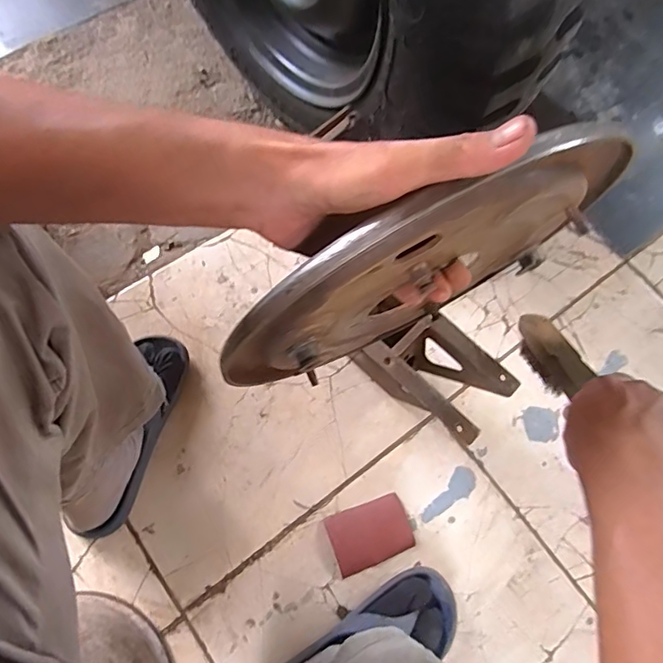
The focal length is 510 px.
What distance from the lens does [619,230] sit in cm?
82.1

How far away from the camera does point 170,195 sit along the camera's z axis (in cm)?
24.4

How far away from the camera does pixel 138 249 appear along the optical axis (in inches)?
30.46

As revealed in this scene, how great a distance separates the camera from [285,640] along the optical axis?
0.61 meters

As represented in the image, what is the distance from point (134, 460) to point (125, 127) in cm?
46.7

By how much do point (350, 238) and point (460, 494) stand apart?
1.760ft

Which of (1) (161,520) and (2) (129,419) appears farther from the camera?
(1) (161,520)

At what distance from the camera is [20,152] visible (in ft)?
0.73

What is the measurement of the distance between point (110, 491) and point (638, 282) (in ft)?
2.62

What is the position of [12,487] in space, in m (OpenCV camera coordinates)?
(-0.197, 0.096, 0.318)

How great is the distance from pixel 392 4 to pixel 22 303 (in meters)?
0.39

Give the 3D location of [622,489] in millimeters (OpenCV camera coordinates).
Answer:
(150, 81, 264)

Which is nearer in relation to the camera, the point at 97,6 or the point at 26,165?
the point at 26,165

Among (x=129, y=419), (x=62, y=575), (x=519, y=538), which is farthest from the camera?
(x=519, y=538)

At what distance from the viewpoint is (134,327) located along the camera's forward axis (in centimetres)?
73.1

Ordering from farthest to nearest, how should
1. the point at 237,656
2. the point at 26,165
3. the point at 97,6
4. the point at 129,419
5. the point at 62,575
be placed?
the point at 97,6 > the point at 237,656 > the point at 129,419 > the point at 62,575 > the point at 26,165

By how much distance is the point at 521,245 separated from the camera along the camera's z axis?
0.39 meters

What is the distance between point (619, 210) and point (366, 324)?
0.64 meters

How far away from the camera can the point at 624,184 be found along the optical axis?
0.85 metres

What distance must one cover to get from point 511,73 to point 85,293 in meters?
0.41

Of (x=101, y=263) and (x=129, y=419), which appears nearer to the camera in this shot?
(x=129, y=419)

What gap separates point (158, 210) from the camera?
25.1cm

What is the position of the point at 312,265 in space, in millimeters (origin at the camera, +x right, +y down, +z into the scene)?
(-9, -31, 244)
